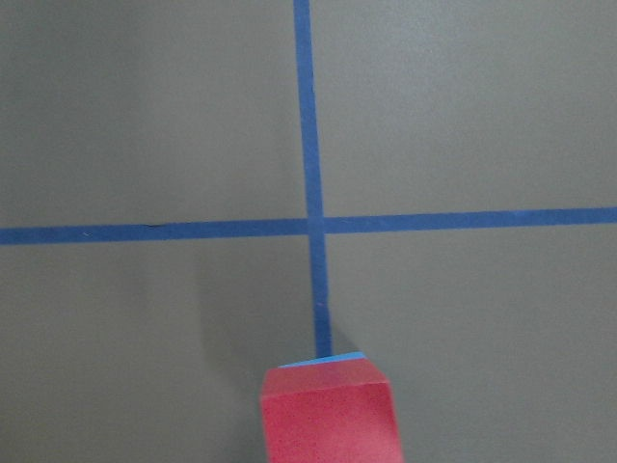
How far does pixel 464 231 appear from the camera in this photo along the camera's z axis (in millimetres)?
273

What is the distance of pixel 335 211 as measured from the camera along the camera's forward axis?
271 mm

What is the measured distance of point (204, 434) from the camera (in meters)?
0.258

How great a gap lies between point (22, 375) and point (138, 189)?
4.95 inches

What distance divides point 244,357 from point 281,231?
0.077 m

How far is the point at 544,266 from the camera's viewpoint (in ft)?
0.897

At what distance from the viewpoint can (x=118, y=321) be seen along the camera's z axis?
26.1cm

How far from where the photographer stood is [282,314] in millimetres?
265

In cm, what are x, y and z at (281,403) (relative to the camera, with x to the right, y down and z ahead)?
(-1.1, 7.1, 18.6)

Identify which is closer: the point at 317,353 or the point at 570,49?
the point at 317,353

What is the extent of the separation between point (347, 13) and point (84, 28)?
0.162m

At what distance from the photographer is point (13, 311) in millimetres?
259

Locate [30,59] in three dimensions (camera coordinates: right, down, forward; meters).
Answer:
(-0.169, -0.106, 0.270)

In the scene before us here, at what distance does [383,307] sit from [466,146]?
0.112 m

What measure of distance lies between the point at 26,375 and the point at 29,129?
0.145 m

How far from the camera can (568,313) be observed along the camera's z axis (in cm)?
27.2

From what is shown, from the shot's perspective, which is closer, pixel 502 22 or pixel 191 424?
pixel 191 424

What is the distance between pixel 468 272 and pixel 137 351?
0.202 m

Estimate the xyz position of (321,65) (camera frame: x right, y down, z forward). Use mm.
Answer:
(8, -104, 277)

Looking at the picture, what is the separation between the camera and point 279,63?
0.276 meters
